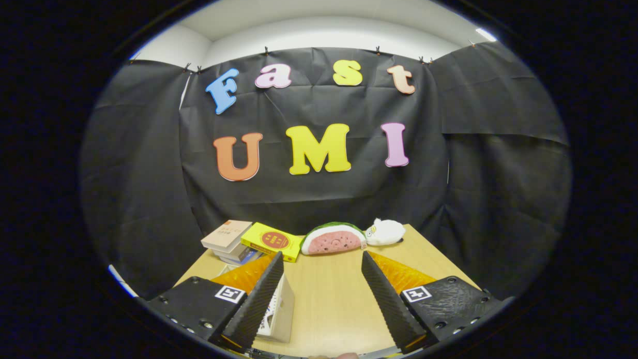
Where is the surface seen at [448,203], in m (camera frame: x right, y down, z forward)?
(0.920, 0.191, 0.910)

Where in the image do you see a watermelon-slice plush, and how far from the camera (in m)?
(333, 239), 0.667 m

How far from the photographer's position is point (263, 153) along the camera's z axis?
0.91m

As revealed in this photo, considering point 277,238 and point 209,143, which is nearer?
point 277,238

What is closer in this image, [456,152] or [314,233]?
[314,233]

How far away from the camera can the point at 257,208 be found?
952 mm

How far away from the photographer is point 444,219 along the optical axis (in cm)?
92.9

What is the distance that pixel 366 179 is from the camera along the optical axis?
36.86 inches

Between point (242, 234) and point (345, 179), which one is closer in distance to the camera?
point (242, 234)

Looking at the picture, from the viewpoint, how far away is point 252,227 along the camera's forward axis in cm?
73.8

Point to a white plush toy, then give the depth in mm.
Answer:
(384, 232), 676 mm

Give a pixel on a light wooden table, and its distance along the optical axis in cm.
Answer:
(333,297), 40.8 cm

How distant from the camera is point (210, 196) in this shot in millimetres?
918

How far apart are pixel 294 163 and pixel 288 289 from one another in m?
0.72

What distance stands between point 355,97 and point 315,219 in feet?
2.86

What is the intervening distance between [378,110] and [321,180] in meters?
0.60

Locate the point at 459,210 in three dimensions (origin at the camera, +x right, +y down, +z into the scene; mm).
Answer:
(931, 236, 786)

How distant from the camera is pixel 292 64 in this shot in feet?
2.65

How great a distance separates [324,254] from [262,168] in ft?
2.06

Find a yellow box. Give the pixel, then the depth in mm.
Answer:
[271, 241], 676 mm

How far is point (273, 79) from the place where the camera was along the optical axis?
2.707 ft
